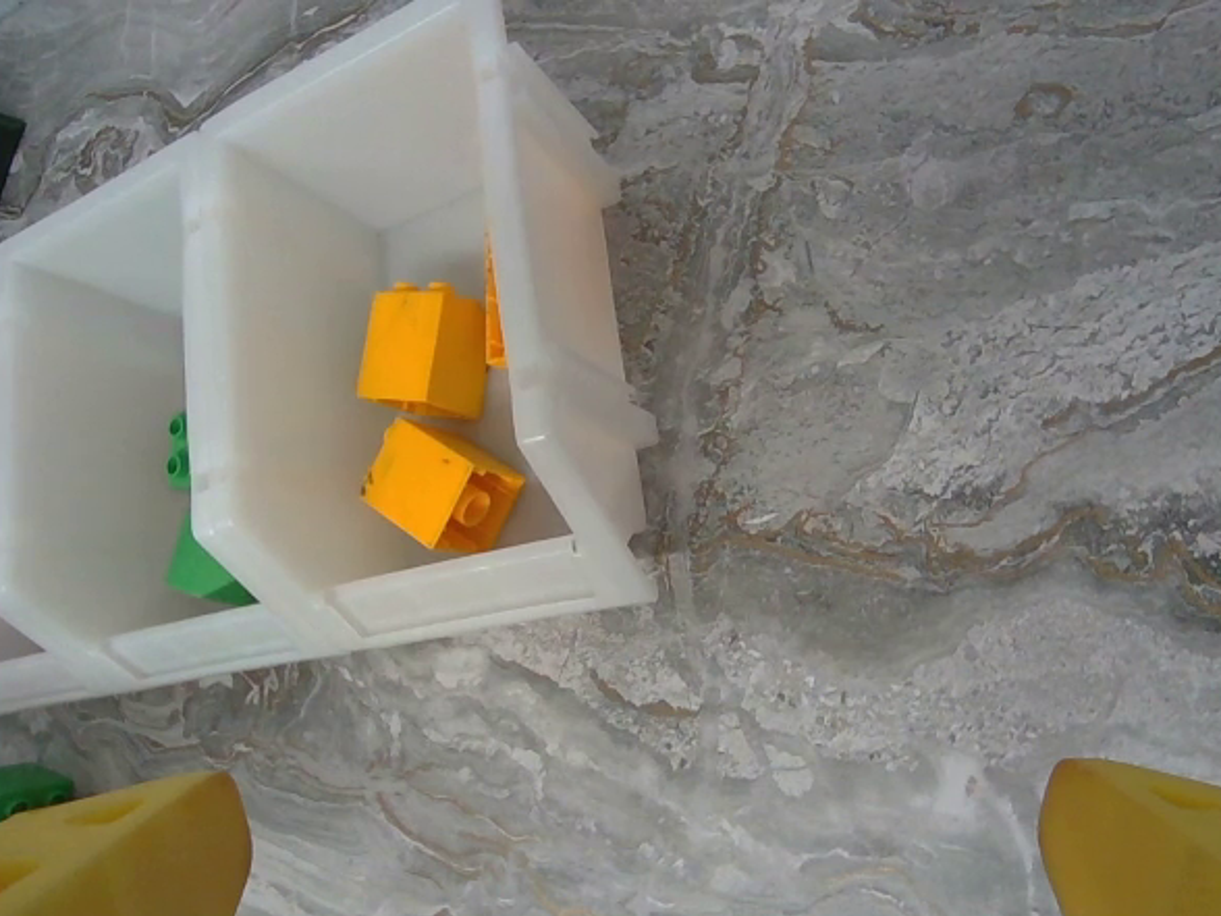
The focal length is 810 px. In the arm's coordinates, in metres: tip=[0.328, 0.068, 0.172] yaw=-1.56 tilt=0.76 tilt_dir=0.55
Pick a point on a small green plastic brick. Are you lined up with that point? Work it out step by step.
Small green plastic brick: pixel (7, 790)
Where the gripper would land, going straight down: (883, 711)
Gap right in the image ≈ -0.380 m
Gap up in the image ≈ -0.039 m
Image right, in the arm's axes = (cos(yaw), sin(yaw)) = (cos(-1.56), sin(-1.56)) = (0.011, -1.000)
Image up, in the arm's axes = (-sin(yaw), cos(yaw)) = (1.000, 0.011)
Move = gap right * image right + gap up * image up = -0.380 * (0.011, -1.000) + (-0.039) * (1.000, 0.011) = (-0.043, 0.380) m
Target = tip + move = (0.328, 0.068) + (-0.043, 0.380) = (0.285, 0.448) m
Distance to move = sqrt((-0.043)^2 + 0.380^2) = 0.382 m
Lined up (within 0.02 m)? 0.382 >= 0.02, so no
